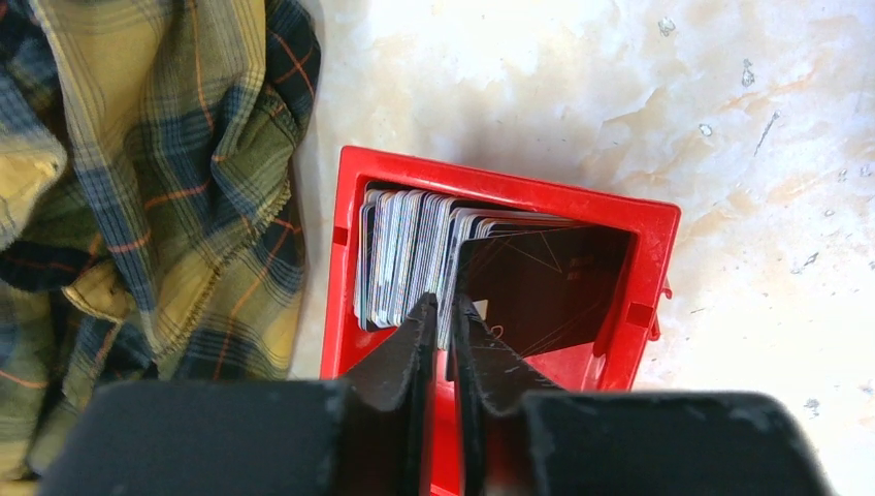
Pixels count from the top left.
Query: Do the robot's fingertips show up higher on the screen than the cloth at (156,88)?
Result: No.
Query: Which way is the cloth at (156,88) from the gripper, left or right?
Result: Left.
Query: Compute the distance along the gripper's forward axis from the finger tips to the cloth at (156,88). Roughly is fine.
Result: Roughly 11 cm ahead of the tips.
